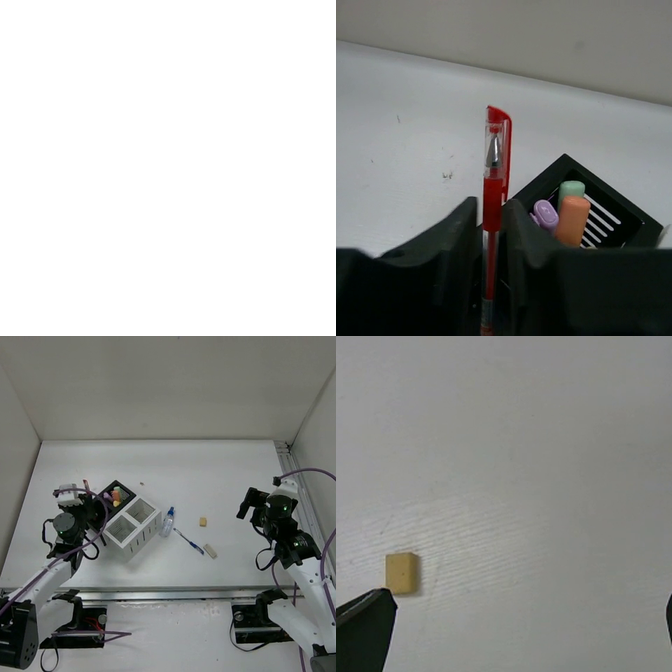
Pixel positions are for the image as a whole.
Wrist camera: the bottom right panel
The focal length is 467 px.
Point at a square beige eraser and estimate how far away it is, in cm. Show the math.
Location: (401, 571)
Edge pixels: (403, 552), (403, 597)
Span in pixels = 597 - 552 = 45 px
Physical span: about 3.5 cm
Distance = focal length * physical span / span in pixels = 467 * 3.5 / 45 = 36.3 cm
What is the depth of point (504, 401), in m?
0.397
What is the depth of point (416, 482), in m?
0.396
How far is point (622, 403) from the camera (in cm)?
37.5
